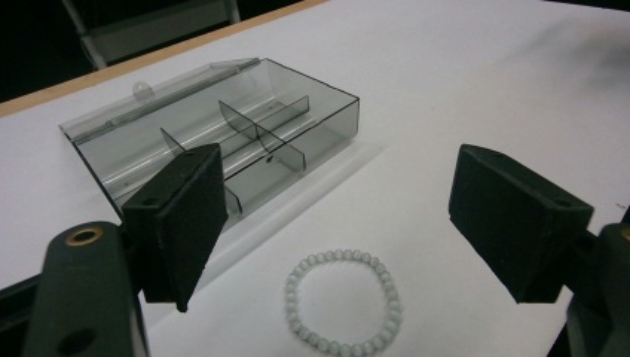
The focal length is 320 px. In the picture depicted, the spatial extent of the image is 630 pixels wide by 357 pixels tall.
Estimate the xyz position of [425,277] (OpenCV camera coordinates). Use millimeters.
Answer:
(65, 58, 189)

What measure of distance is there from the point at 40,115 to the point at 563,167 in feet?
1.692

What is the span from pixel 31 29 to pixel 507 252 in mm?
1872

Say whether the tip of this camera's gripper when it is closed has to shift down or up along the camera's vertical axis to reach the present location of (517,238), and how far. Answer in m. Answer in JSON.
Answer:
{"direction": "down", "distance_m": 0.019}

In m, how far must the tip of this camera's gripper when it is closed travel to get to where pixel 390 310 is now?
0.108

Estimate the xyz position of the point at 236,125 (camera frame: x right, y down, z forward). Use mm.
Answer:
(-72, -49, 299)

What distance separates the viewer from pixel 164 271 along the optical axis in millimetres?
74

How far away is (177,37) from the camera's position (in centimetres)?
173.4

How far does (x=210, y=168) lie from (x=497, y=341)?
6.39 inches

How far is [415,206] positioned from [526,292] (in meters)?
0.152

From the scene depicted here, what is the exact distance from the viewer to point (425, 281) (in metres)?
0.186

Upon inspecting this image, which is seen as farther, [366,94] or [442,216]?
[366,94]

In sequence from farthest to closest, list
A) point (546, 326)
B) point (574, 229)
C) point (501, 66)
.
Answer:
point (501, 66) > point (546, 326) > point (574, 229)

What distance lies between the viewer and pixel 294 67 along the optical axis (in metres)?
0.404

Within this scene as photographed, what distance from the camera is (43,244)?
22.5cm

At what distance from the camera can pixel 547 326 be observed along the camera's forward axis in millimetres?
164

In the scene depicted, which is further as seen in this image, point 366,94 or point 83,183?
point 366,94

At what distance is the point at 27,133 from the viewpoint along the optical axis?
1.094 feet

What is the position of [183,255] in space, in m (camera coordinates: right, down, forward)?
(-0.032, 0.019, 0.079)

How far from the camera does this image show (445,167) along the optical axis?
0.838 ft

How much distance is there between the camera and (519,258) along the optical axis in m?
0.079

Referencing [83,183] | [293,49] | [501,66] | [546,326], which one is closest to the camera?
[546,326]

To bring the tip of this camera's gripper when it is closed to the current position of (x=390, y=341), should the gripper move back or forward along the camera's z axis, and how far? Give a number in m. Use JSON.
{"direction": "forward", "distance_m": 0.057}

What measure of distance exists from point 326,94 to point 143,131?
15.7cm

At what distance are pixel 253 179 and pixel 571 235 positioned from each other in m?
0.173

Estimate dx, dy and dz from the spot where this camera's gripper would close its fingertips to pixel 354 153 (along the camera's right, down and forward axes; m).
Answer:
(0.029, -0.016, 0.167)

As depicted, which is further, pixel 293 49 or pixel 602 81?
pixel 293 49
